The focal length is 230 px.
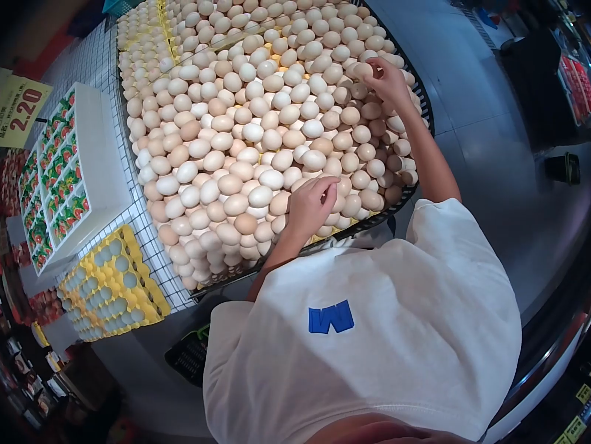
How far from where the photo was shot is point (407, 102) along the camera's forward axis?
1.087 feet

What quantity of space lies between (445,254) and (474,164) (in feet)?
5.814

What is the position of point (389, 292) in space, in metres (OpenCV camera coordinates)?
(0.106, 0.080, 0.233)

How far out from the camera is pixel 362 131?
0.448 metres

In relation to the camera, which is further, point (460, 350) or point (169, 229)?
point (169, 229)

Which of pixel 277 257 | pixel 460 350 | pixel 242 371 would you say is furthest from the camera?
pixel 277 257

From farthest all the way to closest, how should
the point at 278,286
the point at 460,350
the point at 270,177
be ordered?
the point at 270,177, the point at 278,286, the point at 460,350

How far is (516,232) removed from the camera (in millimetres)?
1776

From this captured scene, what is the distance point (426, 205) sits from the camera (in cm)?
30.6

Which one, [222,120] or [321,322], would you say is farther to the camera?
[222,120]

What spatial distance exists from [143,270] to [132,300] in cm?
9.5

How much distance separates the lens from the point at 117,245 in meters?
0.461

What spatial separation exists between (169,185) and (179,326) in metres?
1.617

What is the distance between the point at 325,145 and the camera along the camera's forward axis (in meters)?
0.470

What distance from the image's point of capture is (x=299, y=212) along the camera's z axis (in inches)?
15.02

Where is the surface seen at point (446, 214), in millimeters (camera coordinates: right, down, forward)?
(231, -12, 290)

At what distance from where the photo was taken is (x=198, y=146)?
0.433m

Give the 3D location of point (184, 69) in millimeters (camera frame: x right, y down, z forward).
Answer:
(-270, -363, 399)

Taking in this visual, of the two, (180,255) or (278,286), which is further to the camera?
(180,255)

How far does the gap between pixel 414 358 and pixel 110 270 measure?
720 millimetres

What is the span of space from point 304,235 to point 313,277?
86 mm

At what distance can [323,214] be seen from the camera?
1.308 feet

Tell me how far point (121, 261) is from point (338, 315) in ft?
1.863
